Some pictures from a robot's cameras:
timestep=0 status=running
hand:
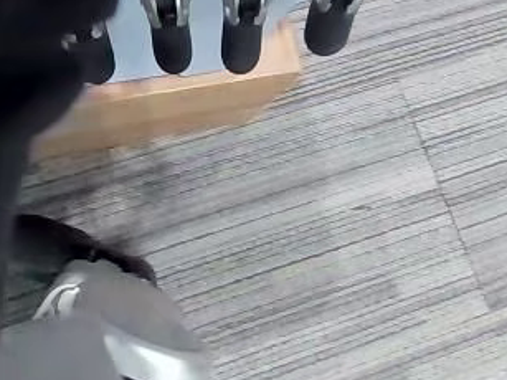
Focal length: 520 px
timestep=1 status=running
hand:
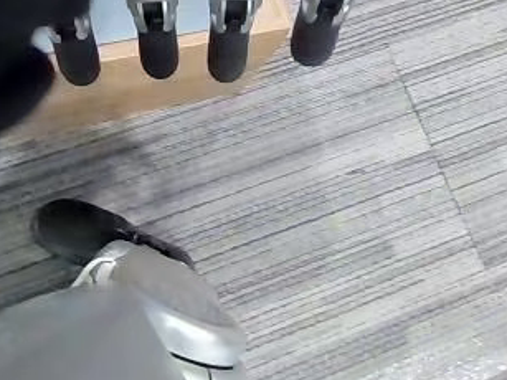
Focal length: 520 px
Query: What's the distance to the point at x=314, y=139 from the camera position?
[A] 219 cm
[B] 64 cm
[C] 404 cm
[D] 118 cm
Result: B
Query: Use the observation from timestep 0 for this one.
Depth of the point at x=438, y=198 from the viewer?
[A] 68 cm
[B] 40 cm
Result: A
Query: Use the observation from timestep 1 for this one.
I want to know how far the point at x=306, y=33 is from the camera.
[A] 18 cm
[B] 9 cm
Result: A
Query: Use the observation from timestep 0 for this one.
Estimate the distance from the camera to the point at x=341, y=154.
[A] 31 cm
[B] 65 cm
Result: B
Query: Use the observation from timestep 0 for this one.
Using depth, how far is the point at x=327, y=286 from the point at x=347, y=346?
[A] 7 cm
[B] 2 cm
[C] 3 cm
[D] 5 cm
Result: A
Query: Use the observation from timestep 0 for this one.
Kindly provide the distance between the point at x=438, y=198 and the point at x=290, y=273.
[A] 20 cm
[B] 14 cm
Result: A
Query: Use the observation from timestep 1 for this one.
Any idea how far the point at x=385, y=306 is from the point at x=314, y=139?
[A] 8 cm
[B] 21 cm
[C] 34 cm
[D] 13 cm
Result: B
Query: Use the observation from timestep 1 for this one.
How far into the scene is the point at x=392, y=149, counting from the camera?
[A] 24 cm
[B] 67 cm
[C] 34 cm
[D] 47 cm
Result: B
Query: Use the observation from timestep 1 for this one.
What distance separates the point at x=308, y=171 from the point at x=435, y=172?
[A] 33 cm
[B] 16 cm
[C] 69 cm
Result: B
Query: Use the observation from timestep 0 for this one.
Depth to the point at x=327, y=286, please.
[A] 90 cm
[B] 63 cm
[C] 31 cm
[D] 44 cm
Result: B
